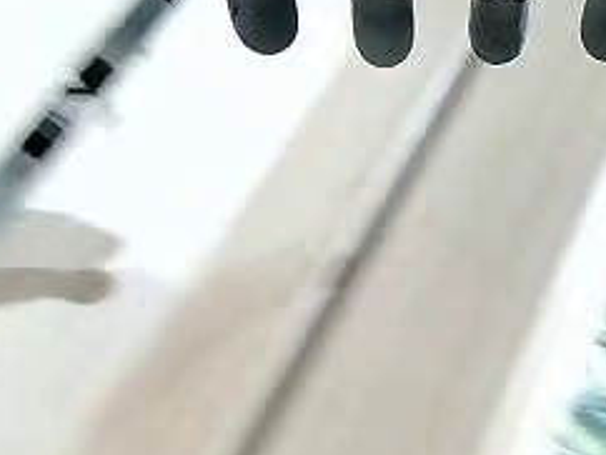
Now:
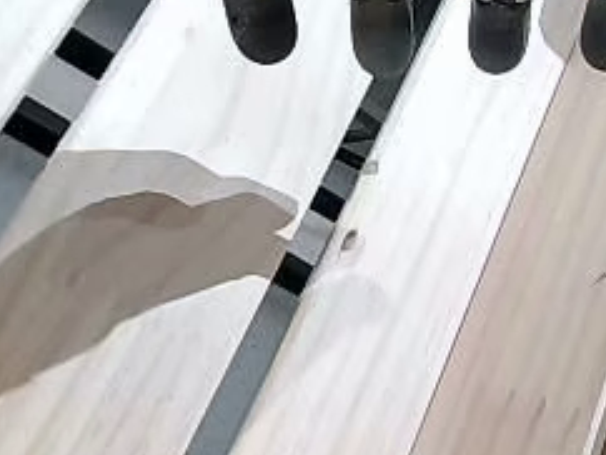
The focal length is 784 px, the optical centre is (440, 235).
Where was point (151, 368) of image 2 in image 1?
out of view
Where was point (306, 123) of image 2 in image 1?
out of view
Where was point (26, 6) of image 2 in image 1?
out of view
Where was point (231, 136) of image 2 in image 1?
out of view
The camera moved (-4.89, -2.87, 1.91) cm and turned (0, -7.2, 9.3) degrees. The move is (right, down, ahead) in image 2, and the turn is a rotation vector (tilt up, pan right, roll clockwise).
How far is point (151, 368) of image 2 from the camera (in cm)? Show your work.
In image 1: out of view, so can't triangulate
Depth ≈ 18.5 cm
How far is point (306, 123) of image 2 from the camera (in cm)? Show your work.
In image 1: out of view, so can't triangulate
Depth ≈ 21.1 cm
